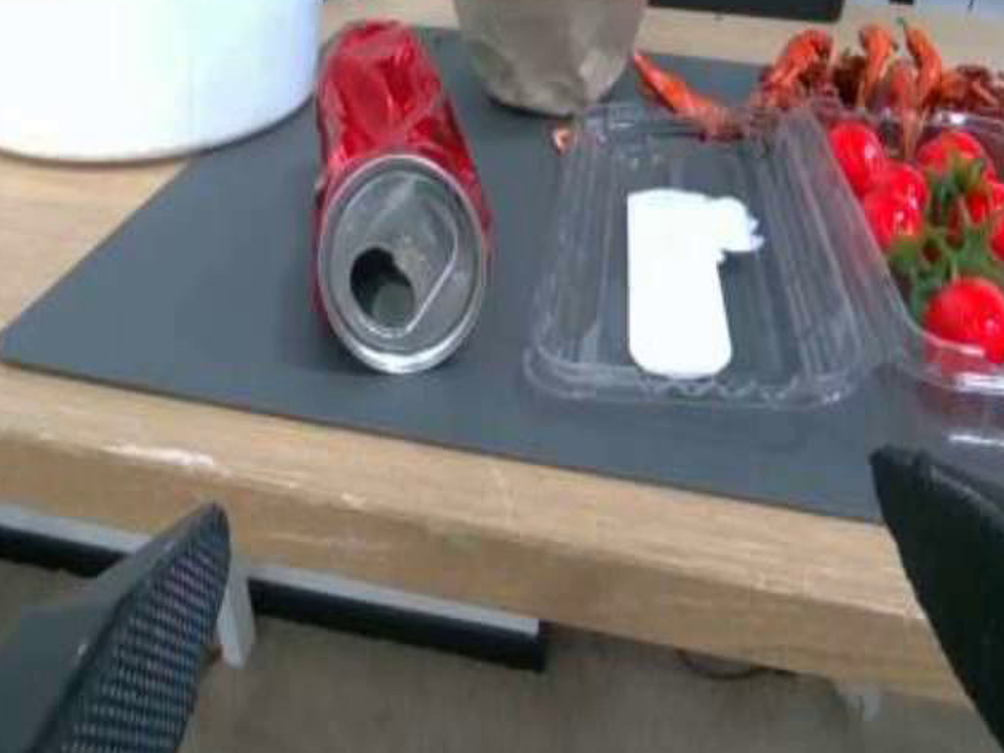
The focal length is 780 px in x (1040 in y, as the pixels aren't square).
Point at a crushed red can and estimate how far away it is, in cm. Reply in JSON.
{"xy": [403, 216], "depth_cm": 24.0}
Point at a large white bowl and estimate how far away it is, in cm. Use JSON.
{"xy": [115, 5], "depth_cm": 33.2}
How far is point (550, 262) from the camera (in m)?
0.29
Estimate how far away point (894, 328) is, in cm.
22.8
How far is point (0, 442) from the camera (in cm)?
23.7
